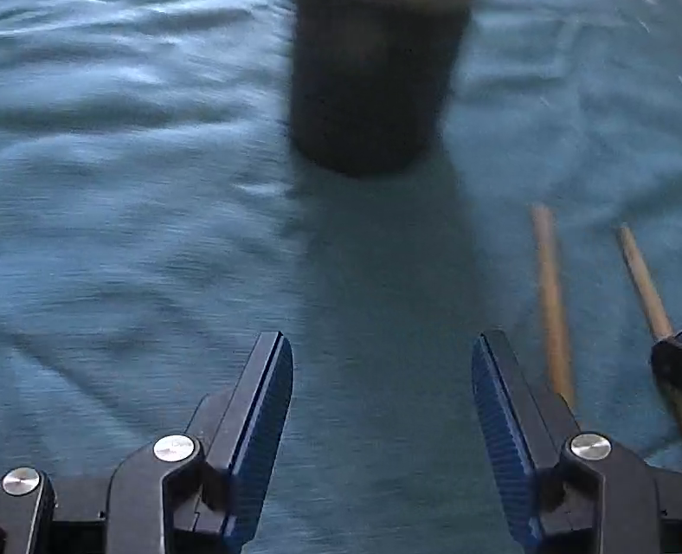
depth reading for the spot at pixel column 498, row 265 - 8 inches
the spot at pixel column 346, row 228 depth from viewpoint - 8 inches
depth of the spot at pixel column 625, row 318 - 8 inches
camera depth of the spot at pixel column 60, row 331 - 7 inches
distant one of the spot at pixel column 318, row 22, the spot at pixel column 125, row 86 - The spot at pixel column 125, row 86
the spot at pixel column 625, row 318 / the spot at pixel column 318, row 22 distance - 7 inches
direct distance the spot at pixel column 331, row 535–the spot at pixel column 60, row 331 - 5 inches
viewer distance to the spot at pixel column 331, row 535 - 6 inches
